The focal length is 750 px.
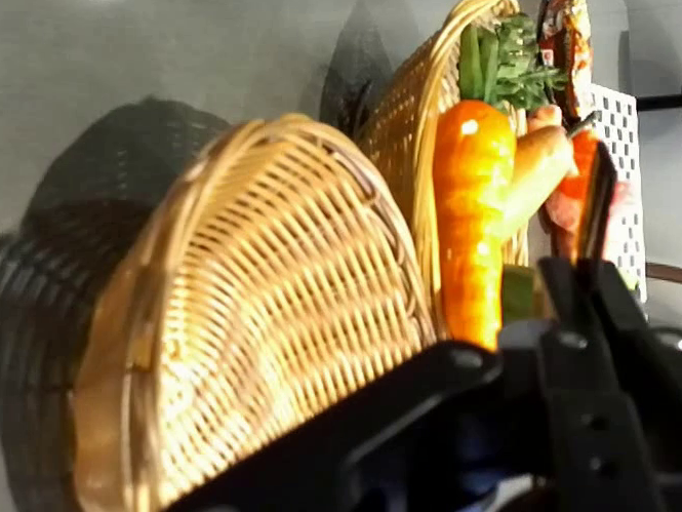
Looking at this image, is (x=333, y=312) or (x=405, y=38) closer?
(x=333, y=312)

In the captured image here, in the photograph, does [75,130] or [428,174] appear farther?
[428,174]

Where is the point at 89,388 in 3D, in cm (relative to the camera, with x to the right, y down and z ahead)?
(-6.1, 3.2, 19.6)

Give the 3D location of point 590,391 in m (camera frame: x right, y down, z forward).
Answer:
(0.035, 0.019, 0.103)

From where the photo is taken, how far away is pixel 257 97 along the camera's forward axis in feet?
1.00

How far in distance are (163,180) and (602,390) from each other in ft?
0.61

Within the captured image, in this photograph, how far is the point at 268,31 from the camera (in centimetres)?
31.5

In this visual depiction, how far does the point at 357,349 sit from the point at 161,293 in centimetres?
14.2

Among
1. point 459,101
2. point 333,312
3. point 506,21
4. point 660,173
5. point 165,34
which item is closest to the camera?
point 165,34

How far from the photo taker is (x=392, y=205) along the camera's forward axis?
0.27m

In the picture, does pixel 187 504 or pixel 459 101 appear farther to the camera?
pixel 459 101

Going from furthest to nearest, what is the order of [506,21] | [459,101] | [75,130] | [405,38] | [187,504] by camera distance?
[405,38]
[506,21]
[459,101]
[75,130]
[187,504]

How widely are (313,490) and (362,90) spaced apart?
0.32 meters

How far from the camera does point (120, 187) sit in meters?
0.24

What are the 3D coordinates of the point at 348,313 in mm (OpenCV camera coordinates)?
(3, 22, 292)

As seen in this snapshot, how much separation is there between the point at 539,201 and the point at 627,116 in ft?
2.59

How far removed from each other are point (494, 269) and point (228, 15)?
0.14 metres

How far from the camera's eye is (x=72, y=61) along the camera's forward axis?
0.23m

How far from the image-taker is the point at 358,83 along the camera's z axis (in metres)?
0.39

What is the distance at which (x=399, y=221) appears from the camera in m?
0.27

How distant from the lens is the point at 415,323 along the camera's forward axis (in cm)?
29.6

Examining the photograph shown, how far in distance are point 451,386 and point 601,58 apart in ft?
4.05

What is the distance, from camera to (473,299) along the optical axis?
29.2 cm
